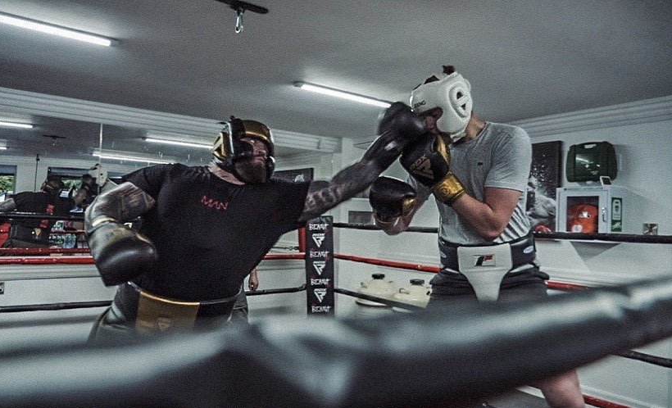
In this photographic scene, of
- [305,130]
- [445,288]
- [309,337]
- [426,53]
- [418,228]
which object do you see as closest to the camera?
[309,337]

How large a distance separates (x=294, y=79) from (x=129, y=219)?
3.15 meters

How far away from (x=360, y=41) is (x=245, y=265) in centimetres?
236

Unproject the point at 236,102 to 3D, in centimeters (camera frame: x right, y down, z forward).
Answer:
(-105, -107, 538)

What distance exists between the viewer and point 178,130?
615cm

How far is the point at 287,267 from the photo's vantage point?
14.5 feet

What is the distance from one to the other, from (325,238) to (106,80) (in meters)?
2.45

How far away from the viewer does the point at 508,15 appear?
3.00 meters

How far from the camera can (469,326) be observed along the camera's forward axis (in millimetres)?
231

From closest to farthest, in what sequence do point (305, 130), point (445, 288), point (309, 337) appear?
point (309, 337), point (445, 288), point (305, 130)

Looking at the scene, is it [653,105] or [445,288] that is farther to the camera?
[653,105]

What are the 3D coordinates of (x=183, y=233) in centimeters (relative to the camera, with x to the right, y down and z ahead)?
(-46, 9, 154)

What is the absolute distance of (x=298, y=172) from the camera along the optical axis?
809 centimetres

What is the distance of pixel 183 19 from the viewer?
3.16m

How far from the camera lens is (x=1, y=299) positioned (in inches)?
120

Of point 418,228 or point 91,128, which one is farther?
point 91,128

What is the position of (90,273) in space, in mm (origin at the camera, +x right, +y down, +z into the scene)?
(-1611, 455, 3336)

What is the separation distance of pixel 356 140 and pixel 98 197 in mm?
6275

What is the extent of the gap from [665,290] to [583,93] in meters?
4.70

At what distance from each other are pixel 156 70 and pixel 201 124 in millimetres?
2019

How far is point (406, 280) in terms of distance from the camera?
6.30m

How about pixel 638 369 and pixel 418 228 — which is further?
pixel 638 369

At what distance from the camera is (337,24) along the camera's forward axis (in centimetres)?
324
